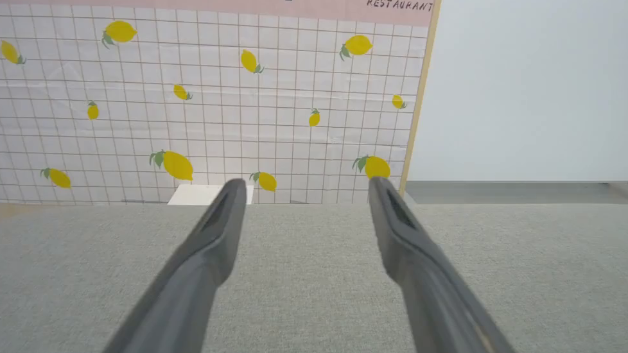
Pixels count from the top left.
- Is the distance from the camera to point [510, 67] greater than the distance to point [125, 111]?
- yes
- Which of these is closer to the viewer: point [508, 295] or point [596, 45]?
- In this photo, of point [508, 295] and point [596, 45], the one closer to the camera is point [508, 295].
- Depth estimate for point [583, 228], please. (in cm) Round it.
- The estimated depth of point [583, 228] from the camera is 42 centimetres.
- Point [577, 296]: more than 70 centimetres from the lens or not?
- no
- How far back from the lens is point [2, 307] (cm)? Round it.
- The camera is separated from point [2, 307] by 24 centimetres.
